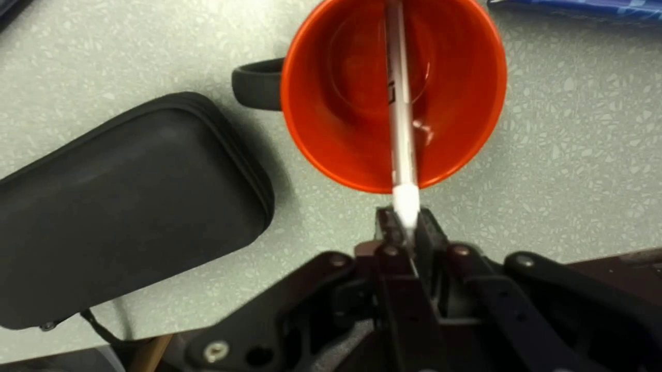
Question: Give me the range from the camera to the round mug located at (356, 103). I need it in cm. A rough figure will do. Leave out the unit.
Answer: 23

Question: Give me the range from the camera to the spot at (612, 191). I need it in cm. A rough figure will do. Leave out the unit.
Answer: 26

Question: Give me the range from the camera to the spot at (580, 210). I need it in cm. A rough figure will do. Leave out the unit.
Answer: 26

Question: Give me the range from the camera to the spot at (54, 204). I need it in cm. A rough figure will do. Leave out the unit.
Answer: 22

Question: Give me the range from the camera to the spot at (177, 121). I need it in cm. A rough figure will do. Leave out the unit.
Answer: 20

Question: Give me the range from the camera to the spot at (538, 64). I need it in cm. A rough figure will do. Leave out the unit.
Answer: 22

